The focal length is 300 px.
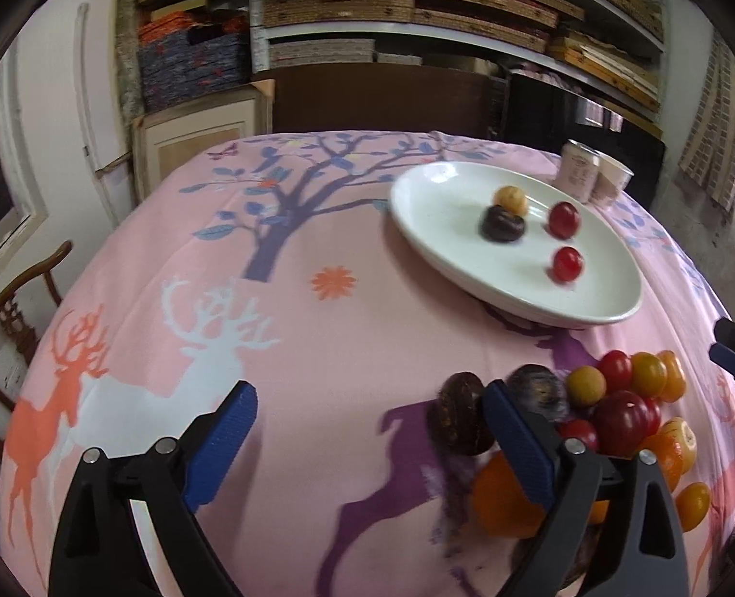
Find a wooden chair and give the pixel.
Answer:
[16, 330]

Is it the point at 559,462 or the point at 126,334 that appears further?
the point at 126,334

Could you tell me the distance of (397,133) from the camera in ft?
1.581

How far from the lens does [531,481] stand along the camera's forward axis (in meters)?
0.065

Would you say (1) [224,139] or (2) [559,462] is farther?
(1) [224,139]

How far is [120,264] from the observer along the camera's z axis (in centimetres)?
21.1

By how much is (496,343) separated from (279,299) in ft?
0.493

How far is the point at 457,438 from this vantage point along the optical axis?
11.7cm

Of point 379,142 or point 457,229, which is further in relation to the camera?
point 379,142

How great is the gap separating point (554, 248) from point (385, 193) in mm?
188

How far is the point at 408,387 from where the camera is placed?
15.8cm

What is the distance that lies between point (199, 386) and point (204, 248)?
0.144 metres

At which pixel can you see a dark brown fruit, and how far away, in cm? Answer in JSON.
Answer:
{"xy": [457, 421], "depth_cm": 11.8}

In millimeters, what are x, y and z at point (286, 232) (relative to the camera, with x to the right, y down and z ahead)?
(-73, -61, 259)

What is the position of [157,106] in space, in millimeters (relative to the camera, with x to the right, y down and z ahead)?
(-944, -875, 871)

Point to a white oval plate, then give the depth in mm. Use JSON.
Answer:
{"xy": [421, 199], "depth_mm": 272}

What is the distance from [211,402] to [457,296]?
0.574 feet

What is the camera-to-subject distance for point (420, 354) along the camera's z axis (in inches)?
6.80

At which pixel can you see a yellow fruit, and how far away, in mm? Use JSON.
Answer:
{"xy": [510, 199], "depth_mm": 257}

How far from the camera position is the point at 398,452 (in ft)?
0.434

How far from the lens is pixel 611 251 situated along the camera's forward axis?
0.768 feet
